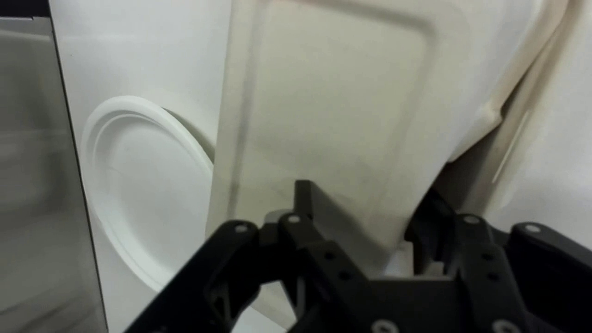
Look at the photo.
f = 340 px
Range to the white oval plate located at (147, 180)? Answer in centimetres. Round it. roughly 35 cm
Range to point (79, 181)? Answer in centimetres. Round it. roughly 44 cm
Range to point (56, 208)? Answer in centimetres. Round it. roughly 43 cm
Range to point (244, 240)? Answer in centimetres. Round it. roughly 11 cm
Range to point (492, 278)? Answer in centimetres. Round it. roughly 9 cm
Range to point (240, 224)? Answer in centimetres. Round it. roughly 12 cm
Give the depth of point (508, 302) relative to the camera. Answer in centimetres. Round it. roughly 8 cm
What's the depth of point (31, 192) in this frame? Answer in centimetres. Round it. roughly 40 cm
